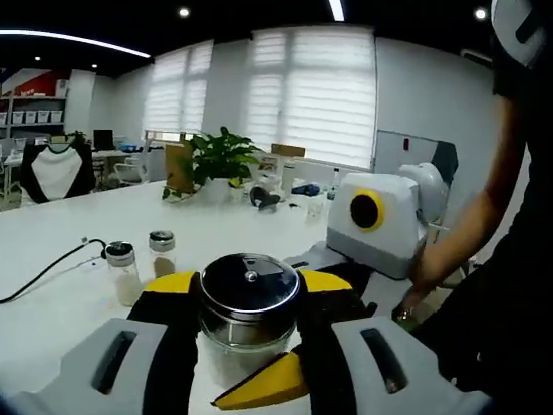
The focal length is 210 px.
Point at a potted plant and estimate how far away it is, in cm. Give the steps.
Pixel: (221, 157)
Edges: (192, 181), (243, 136)
Span in pixels = √((243 − 192)² + (181 − 136)²) = 68 px
Physical span ≈ 31.6 cm
Depth = focal length × physical span / span in pixels = 210 × 31.6 / 68 = 97.6 cm
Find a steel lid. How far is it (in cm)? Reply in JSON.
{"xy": [246, 286], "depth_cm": 8.8}
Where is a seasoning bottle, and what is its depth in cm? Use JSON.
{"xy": [161, 239], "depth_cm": 36.9}
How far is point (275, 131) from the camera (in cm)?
263.2
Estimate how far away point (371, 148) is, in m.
2.101
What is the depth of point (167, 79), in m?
3.487
